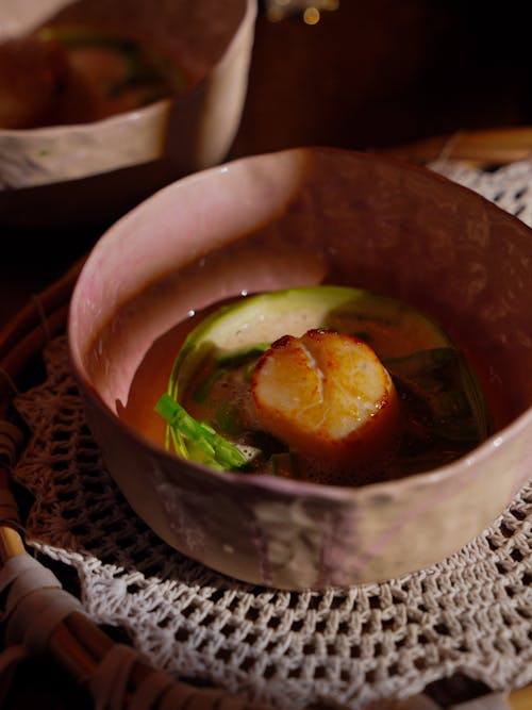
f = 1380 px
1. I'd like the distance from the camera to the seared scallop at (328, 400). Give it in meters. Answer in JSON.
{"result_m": 0.360}
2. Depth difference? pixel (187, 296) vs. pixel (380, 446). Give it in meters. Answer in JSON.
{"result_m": 0.059}
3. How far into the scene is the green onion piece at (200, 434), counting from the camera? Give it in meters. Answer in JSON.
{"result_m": 0.363}
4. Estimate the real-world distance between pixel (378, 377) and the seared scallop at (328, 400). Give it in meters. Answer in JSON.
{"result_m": 0.016}
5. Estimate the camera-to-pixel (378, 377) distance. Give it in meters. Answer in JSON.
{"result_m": 0.366}
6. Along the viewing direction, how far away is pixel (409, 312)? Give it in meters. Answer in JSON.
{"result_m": 0.410}
